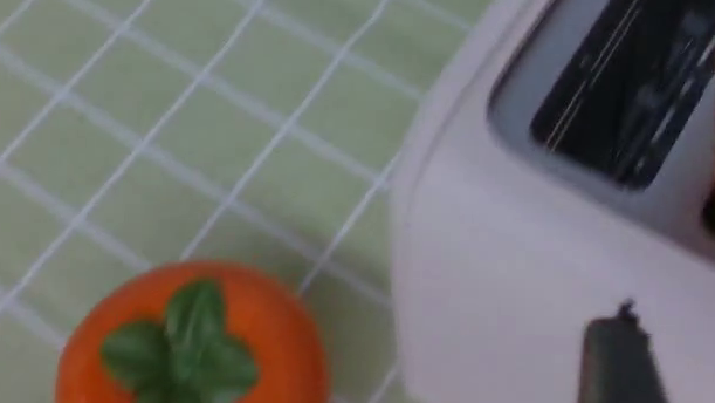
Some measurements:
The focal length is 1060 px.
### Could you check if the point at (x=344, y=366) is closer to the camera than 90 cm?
yep

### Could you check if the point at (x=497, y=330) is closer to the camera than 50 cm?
yep

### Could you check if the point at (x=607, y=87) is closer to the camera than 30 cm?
yep

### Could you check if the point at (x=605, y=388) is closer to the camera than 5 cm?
nope

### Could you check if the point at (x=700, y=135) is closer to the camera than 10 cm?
nope

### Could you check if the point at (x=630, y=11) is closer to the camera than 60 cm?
yep

